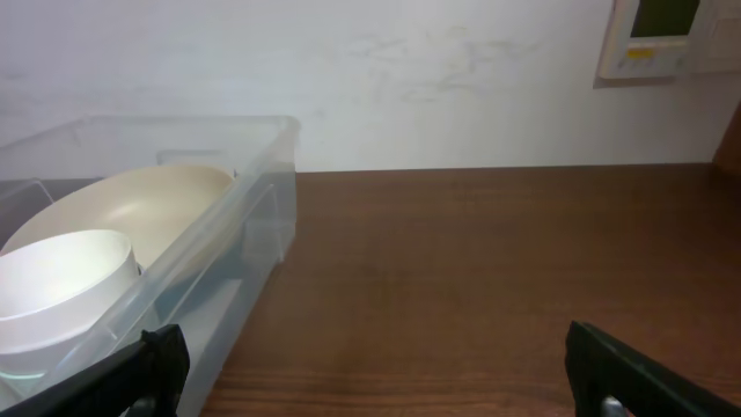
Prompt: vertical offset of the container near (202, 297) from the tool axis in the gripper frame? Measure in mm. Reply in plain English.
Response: The up/down move of the end effector in its own frame that lines it up with the container near (202, 297) is 83 millimeters down.

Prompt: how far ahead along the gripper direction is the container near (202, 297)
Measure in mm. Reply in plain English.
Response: Depth-wise, along the approach, the container near (202, 297) lies in front of the fingers by 124 millimeters.

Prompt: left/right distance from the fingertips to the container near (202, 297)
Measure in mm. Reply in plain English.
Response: In the left-right direction, the container near (202, 297) is displaced from the claw by 108 millimeters left.

